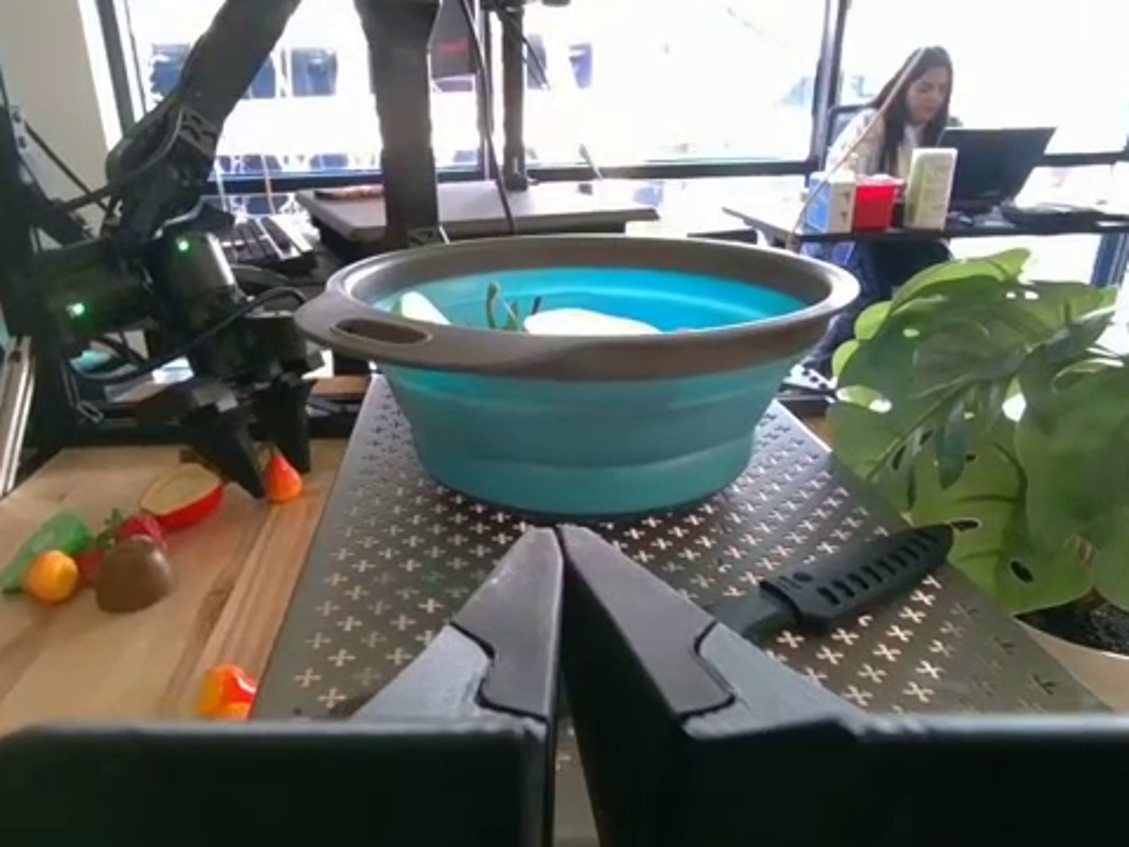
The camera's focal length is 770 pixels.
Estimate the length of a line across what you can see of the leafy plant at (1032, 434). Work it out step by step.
Actual size ≈ 11.9 cm
Opposite edges: (1032, 283), (1032, 608)
Size in the image = 608 − 283 = 325 px
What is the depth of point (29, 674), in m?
0.416
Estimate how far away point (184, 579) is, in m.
0.502
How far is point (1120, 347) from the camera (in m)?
0.248
